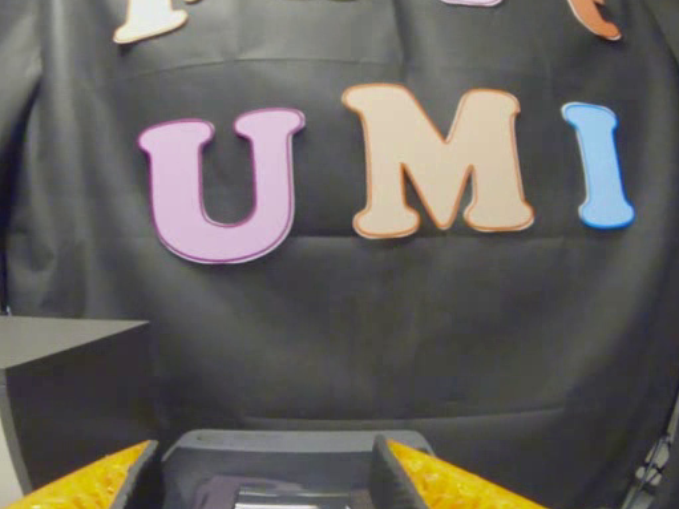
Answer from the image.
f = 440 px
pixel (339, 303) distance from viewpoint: 73 cm.
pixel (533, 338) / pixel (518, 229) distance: 22 cm.
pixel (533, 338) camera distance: 73 cm.
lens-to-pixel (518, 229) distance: 73 cm.
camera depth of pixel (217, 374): 72 cm.
